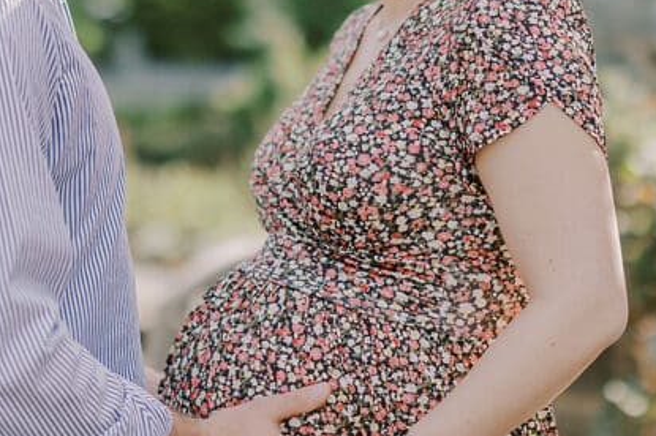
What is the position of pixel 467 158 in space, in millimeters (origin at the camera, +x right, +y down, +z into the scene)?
(162, -69, 2011)

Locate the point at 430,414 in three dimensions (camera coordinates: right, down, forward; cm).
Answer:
(12, 22, 198)

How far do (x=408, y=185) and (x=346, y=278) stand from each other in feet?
0.50

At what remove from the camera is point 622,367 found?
555 cm

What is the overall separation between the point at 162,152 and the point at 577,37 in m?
15.1

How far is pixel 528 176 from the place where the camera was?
6.35 feet

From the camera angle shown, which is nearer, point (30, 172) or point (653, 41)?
point (30, 172)

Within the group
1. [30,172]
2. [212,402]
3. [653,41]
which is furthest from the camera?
[653,41]

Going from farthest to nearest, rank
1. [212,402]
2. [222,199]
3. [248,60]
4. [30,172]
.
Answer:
[248,60] > [222,199] > [212,402] > [30,172]

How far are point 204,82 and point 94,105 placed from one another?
2435 centimetres

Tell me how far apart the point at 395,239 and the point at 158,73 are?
2515 centimetres

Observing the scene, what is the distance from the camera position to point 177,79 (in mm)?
26479

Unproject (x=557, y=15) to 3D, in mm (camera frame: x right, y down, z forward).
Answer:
(268, -238, 2015)

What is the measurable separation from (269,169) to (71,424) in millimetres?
564

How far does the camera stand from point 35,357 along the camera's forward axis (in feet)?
5.72

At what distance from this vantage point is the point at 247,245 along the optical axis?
17.4 feet

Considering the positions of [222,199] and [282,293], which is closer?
[282,293]

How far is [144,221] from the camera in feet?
42.0

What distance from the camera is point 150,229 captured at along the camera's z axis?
12356mm

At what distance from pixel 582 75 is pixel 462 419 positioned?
1.36 ft

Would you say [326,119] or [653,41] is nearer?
[326,119]

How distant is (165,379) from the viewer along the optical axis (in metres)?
2.20

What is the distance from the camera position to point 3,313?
5.66 feet
